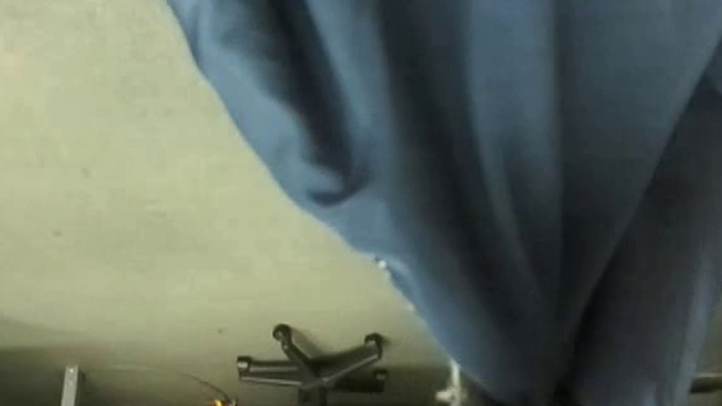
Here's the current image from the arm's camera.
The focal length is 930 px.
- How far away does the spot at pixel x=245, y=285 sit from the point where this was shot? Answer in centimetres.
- The z-distance from the camera to the spot at pixel x=245, y=285 is 291.6 centimetres.
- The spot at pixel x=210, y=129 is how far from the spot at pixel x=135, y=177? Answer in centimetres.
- The spot at pixel x=210, y=129 lies at a distance from the spot at pixel x=135, y=177 of about 29.9 centimetres.
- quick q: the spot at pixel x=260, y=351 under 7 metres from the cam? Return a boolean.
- True
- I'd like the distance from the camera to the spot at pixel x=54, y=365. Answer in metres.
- The camera is separated from the spot at pixel x=54, y=365 by 3.371 metres.
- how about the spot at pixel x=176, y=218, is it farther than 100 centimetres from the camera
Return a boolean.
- True
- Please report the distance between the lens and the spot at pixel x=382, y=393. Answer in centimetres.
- The camera sees the spot at pixel x=382, y=393 at a depth of 357.5 centimetres.
